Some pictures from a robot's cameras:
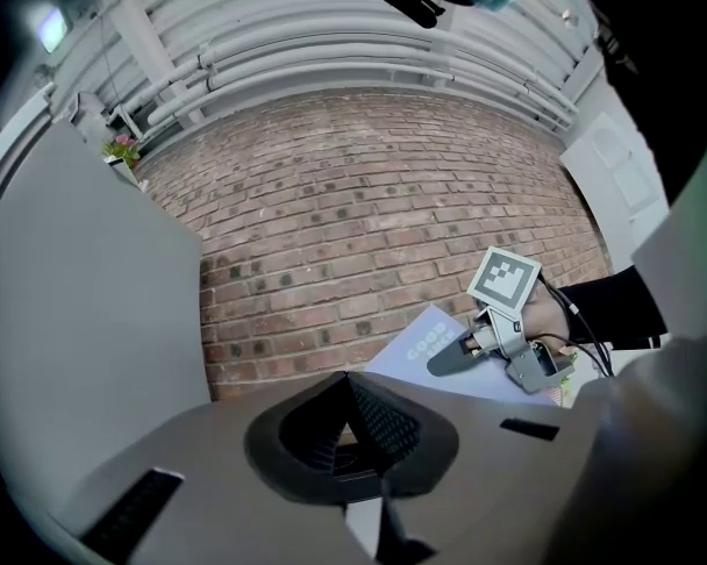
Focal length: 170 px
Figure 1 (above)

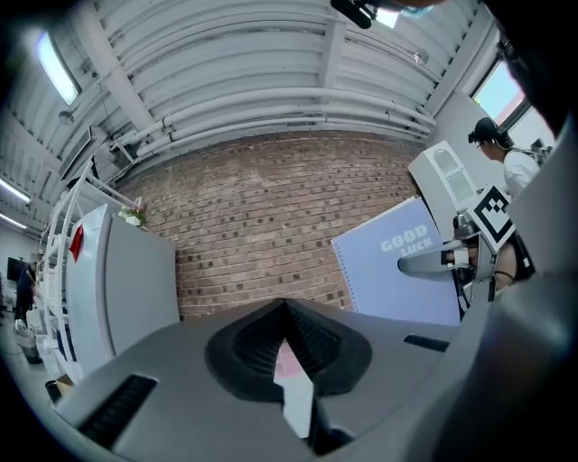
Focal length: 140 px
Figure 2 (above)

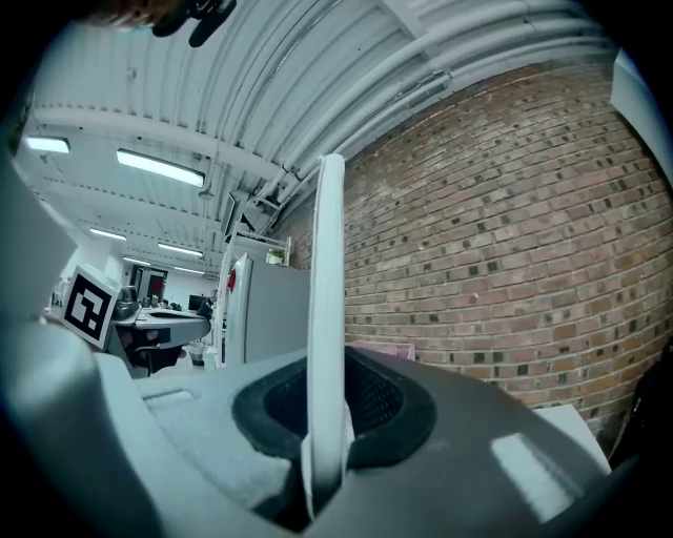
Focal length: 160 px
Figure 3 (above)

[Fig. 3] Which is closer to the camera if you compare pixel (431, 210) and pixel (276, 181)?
pixel (431, 210)
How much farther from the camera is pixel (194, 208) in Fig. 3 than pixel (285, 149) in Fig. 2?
114.6 centimeters
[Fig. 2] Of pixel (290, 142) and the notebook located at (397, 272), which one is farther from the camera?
pixel (290, 142)
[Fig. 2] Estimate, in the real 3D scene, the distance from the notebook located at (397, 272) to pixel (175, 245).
123.8 centimeters
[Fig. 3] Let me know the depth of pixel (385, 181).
97.9 centimeters
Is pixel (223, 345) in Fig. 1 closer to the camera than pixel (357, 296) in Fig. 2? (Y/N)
N
